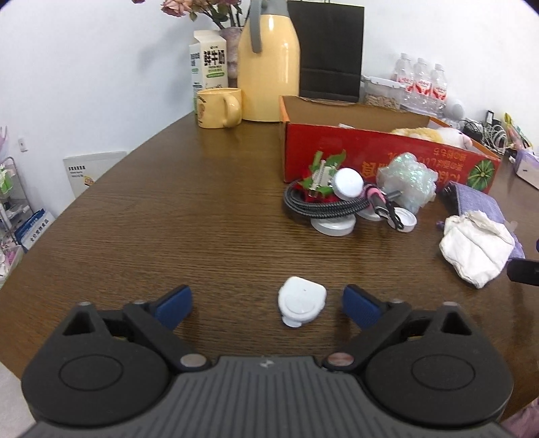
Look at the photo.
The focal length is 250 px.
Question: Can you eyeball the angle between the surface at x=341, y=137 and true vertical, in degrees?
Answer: 1

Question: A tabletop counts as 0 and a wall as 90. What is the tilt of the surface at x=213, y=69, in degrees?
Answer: 89

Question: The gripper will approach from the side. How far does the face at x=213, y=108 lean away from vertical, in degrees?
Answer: 1

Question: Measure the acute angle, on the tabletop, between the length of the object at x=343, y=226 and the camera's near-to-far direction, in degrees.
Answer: 85

